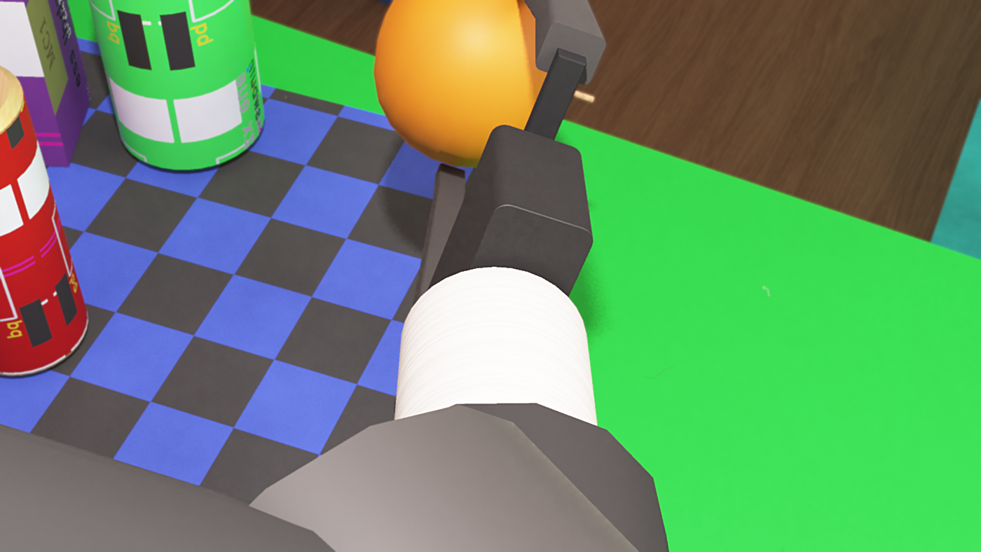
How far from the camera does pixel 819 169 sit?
173.3cm

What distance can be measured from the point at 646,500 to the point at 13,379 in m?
0.388

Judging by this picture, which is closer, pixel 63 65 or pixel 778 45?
pixel 63 65

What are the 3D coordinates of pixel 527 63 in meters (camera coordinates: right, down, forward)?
(0.013, -0.075, 0.507)

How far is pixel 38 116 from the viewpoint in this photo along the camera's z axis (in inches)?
26.37

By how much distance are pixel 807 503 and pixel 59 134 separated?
1.244 feet

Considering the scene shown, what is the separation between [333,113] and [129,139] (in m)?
0.102

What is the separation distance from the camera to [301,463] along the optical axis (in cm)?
58.0

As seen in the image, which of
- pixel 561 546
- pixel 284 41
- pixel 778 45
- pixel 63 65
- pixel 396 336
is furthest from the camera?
pixel 778 45

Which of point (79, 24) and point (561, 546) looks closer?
point (561, 546)

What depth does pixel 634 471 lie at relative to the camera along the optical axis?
300 mm

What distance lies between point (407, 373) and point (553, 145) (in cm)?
8.9

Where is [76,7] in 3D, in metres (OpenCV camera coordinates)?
(-0.224, -0.146, 0.780)

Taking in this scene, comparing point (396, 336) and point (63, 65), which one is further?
point (63, 65)

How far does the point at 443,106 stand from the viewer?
1.674 feet

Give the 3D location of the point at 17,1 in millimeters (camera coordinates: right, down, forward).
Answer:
(-204, -119, 621)

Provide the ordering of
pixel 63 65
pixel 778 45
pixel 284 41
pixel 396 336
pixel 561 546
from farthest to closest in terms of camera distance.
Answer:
pixel 778 45 → pixel 284 41 → pixel 63 65 → pixel 396 336 → pixel 561 546

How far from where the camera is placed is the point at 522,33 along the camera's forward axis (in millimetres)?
506

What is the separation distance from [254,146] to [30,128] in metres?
0.177

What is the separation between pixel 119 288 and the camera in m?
0.642

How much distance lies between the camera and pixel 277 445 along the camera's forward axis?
0.585m

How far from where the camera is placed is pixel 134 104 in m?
0.661

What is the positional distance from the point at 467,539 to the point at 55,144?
501 millimetres
